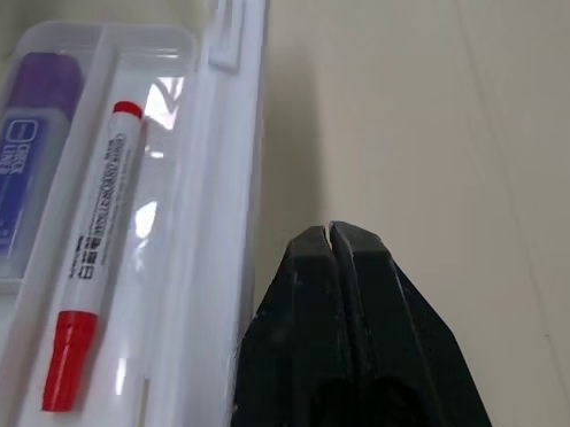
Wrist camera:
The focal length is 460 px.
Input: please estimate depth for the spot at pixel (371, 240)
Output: 8.0 cm
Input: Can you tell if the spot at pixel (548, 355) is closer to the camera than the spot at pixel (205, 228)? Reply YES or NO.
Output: NO
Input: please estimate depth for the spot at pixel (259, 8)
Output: 10.4 cm
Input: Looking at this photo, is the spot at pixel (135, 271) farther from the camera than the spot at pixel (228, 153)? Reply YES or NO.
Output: YES
